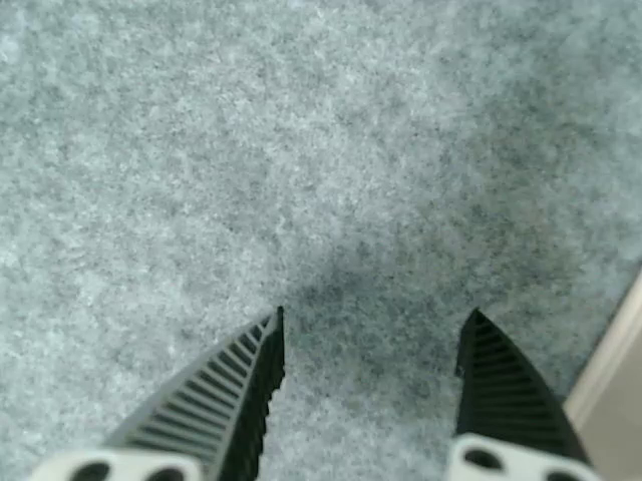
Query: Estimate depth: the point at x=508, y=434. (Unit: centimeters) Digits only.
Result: 8.0
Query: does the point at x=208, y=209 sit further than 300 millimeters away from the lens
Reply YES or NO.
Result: NO
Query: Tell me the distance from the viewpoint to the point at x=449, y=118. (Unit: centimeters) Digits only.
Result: 13.0
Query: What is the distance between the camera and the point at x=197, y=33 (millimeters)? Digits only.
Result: 126
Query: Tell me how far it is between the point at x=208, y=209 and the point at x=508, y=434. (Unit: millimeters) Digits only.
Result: 99
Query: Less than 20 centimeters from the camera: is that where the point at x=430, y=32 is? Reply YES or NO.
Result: YES
